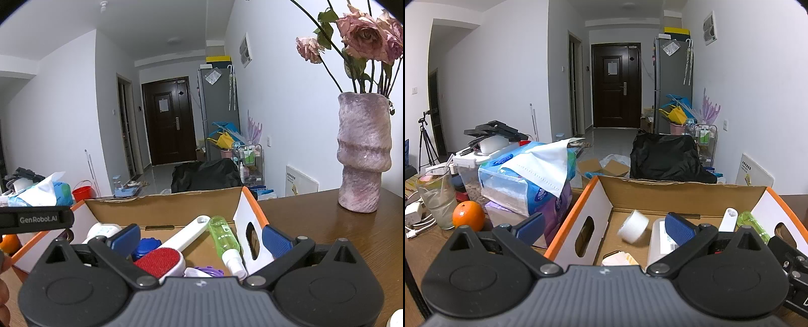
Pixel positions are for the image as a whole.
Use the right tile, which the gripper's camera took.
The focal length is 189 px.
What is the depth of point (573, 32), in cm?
289.0
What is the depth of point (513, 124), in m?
2.58
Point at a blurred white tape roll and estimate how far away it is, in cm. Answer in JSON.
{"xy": [633, 226], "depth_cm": 25.6}
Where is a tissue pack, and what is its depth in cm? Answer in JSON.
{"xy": [525, 176], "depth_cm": 22.6}
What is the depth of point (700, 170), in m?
1.17
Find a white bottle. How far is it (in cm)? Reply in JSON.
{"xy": [659, 241], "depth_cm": 18.3}
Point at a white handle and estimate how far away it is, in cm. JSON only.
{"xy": [728, 218], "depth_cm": 26.2}
